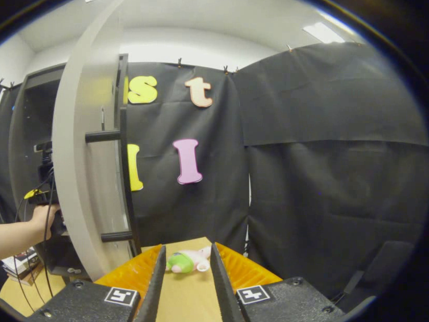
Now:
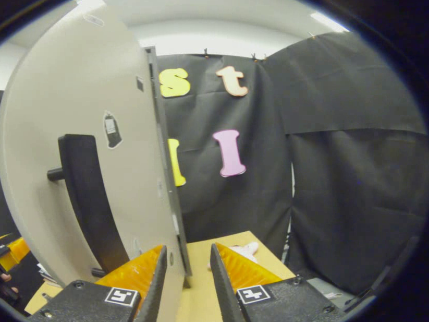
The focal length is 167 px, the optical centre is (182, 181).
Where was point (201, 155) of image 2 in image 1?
[160, 162]
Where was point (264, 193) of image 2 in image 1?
[220, 201]
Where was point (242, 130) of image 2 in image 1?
[202, 140]
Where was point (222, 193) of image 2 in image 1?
[178, 200]
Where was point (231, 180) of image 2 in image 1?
[188, 187]
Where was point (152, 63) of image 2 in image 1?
[121, 70]
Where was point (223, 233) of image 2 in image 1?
[178, 238]
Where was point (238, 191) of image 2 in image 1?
[195, 198]
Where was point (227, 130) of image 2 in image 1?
[187, 139]
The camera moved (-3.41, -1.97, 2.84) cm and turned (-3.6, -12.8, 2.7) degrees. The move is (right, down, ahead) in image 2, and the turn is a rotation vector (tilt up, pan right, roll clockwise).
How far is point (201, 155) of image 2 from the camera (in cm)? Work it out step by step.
In image 1: (160, 162)
Lens distortion: small
Corrected for the turn = (160, 162) rotated by (3.6, 12.8, -2.7) degrees = (196, 152)
Parallax in x = 196 - 201 = -5 px, too small to triangulate
Depth by eye ~ 94.4 cm
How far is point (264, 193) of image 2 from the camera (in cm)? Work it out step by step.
In image 1: (220, 201)
Lens distortion: too large to triangulate
Depth by eye ~ 99.5 cm
